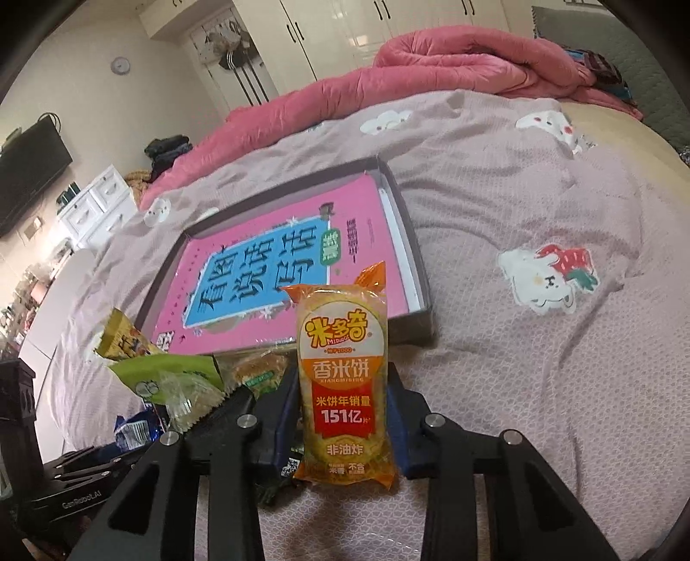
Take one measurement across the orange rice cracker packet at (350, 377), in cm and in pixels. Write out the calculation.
Physical span ~ 3.7 cm
Opposite edges: (298, 381), (388, 375)
Span in pixels = sqrt((388 - 298)**2 + (381 - 375)**2) = 90 px
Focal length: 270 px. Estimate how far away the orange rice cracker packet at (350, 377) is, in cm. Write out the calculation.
Distance = focal length * physical span / span in pixels = 270 * 3.7 / 90 = 11.1 cm
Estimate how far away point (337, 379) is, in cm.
10.3
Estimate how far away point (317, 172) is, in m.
0.29
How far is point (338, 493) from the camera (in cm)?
11.5
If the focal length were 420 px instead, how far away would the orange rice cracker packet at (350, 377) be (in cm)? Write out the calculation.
Distance = focal length * physical span / span in pixels = 420 * 3.7 / 90 = 17.3 cm
